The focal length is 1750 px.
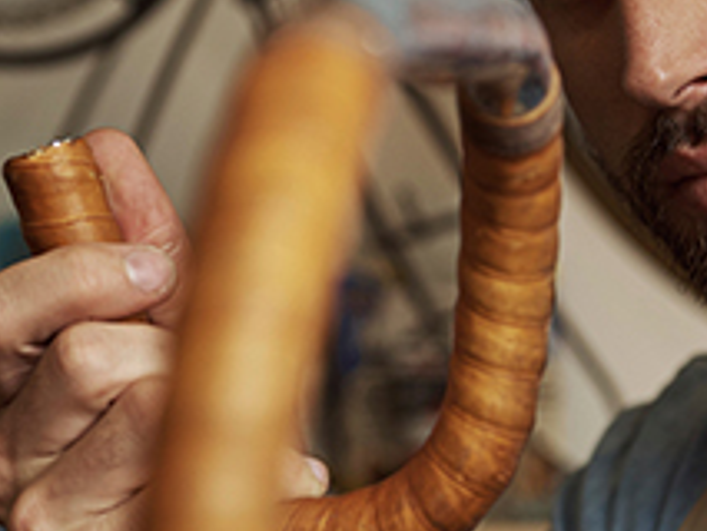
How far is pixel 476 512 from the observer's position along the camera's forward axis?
1.79 ft

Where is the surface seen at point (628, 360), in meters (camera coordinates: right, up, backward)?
(0.30, -0.10, -1.93)

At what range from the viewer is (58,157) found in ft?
2.07

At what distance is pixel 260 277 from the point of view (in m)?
0.27

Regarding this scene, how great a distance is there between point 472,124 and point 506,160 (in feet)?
0.05

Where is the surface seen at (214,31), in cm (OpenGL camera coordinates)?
(-14, 24, -177)

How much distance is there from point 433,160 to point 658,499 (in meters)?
0.86

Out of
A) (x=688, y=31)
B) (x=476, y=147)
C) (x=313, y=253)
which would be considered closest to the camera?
(x=313, y=253)

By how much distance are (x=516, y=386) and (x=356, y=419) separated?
1.04 metres

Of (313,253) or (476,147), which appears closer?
(313,253)

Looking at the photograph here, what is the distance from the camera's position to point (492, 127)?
0.52 meters

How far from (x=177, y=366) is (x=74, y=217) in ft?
1.18

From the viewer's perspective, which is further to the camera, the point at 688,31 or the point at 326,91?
the point at 688,31

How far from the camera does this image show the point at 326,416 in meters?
1.58

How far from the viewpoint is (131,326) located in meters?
0.62

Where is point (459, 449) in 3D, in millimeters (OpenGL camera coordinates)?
(33, -57, -538)

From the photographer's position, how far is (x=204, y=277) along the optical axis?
280mm

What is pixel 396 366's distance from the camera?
160 cm

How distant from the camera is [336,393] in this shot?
158cm

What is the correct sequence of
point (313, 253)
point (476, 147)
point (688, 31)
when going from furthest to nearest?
point (688, 31), point (476, 147), point (313, 253)

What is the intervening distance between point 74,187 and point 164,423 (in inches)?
14.3

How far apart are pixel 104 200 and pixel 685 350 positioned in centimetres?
139
